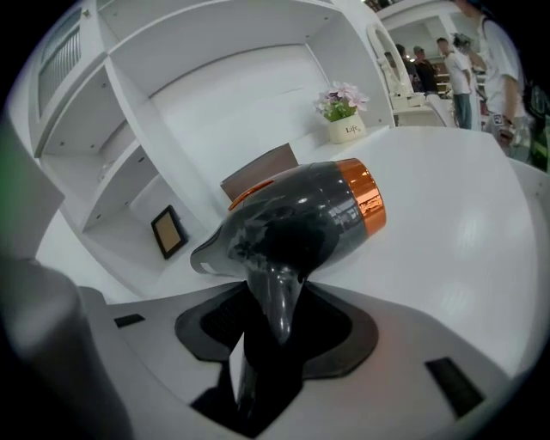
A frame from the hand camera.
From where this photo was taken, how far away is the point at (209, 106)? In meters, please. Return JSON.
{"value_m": 0.323}
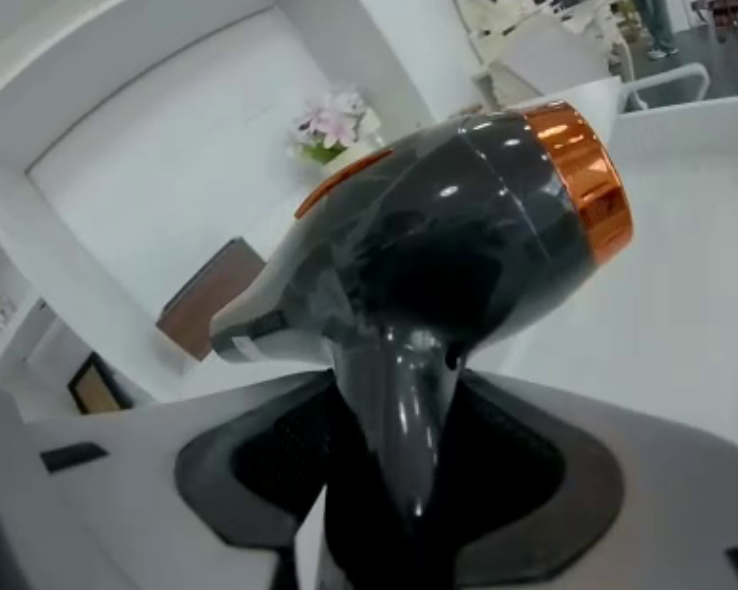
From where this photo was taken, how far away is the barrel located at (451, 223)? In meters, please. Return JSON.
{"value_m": 0.079}
